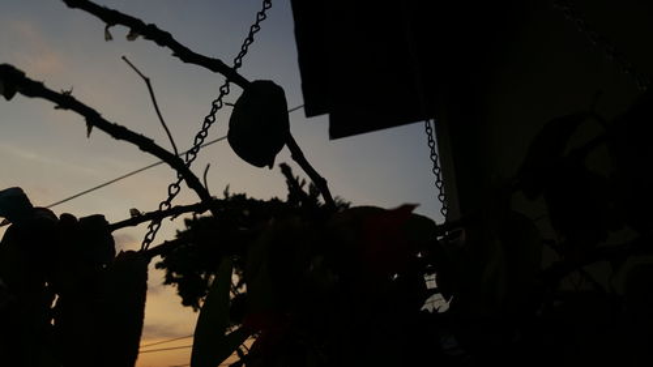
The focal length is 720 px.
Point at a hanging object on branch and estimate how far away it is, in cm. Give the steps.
Location: (259, 123)
Edge pixels: (254, 165), (265, 80)
Apparent size = √((265 - 254)² + (165 - 80)²) = 86 px
True size ≈ 6.3 cm
Distance from the camera = focal length · true size / apparent size = 720 · 6.3 / 86 = 52.7 cm
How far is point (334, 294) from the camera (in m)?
0.461
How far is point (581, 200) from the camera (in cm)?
49.3
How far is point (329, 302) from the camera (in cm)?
46.2
